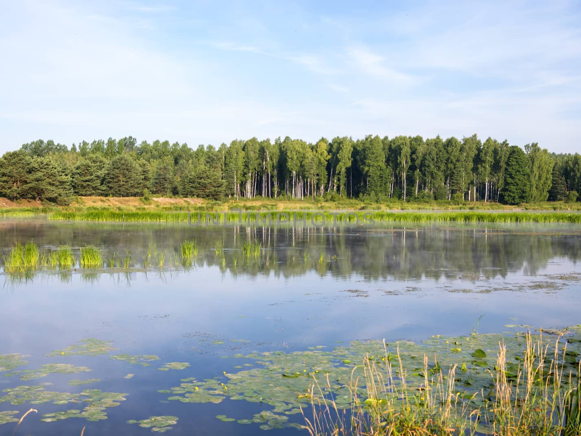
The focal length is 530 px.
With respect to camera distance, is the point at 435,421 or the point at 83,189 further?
the point at 83,189

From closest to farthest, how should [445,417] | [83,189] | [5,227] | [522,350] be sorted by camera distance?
[445,417] → [522,350] → [5,227] → [83,189]

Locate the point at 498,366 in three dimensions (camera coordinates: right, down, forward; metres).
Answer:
(2.19, 1.56, 5.60)

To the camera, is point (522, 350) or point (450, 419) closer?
point (450, 419)

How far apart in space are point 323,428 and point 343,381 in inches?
50.0

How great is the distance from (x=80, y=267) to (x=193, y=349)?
9.75 meters

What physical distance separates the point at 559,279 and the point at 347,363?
10.5 m

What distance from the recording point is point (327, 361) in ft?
24.5

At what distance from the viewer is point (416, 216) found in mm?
43750

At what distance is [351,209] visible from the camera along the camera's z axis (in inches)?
2783

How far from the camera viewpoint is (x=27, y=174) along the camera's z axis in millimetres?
56654

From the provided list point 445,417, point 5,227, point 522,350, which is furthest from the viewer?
point 5,227

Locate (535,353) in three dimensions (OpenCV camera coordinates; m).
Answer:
(3.49, 1.93, 7.57)

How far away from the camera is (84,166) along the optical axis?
67.2 metres

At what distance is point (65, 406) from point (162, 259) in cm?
1215

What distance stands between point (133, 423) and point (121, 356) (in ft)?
7.85

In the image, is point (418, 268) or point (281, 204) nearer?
point (418, 268)

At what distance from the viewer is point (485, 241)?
2609 centimetres

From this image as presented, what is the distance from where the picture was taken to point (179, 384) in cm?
658

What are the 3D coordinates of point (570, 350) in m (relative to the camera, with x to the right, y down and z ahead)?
(4.12, 1.95, 7.84)

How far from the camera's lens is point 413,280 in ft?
48.9

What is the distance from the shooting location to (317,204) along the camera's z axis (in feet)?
258

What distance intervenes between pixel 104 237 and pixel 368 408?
23.0 m
